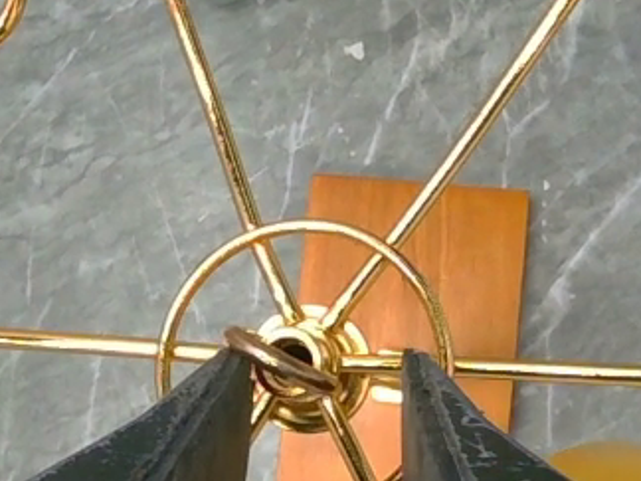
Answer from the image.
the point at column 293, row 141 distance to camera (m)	0.504
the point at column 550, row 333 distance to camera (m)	0.461
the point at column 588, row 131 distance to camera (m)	0.475
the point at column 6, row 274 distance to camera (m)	0.523
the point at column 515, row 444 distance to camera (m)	0.097
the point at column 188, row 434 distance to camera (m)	0.101
